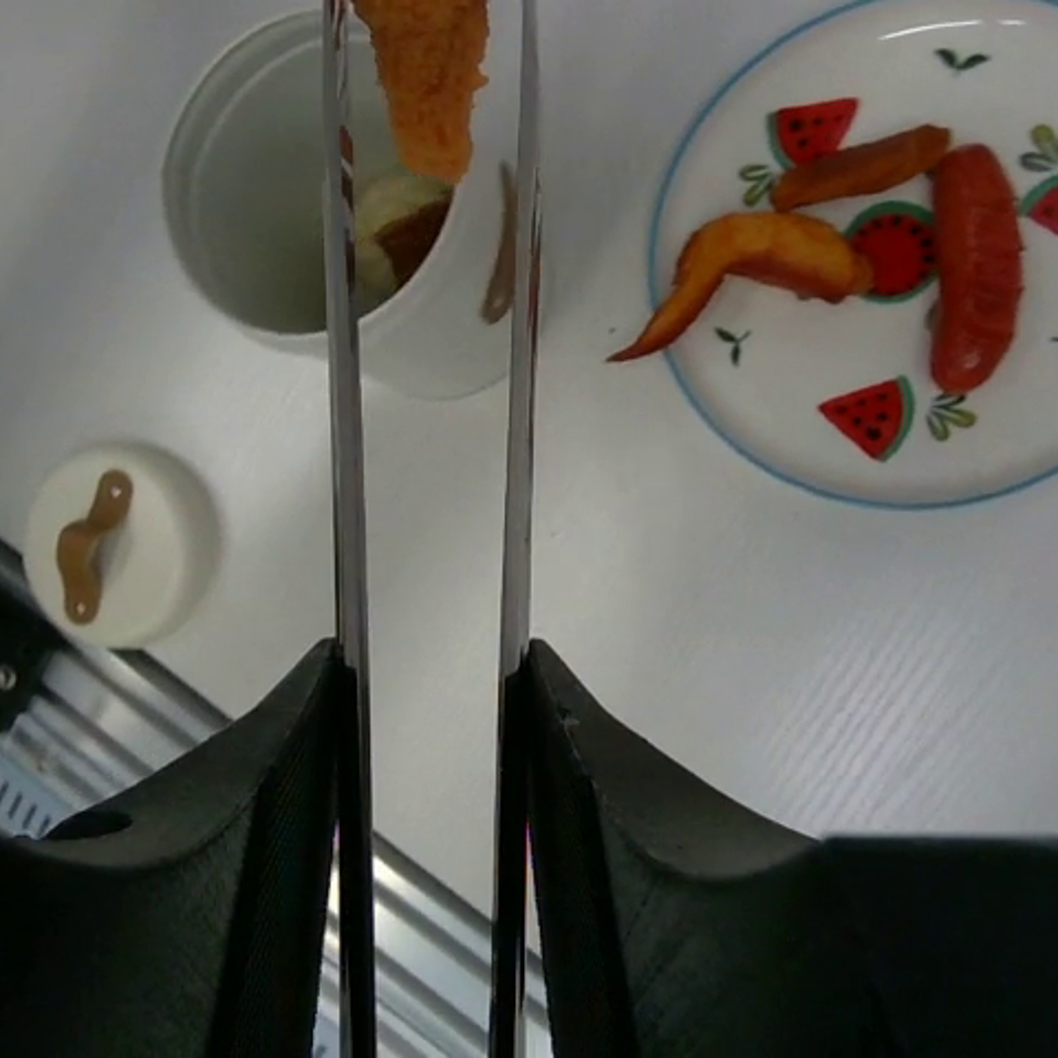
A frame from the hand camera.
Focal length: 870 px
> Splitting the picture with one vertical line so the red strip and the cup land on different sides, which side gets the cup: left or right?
left
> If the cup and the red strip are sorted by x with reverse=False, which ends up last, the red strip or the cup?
the red strip
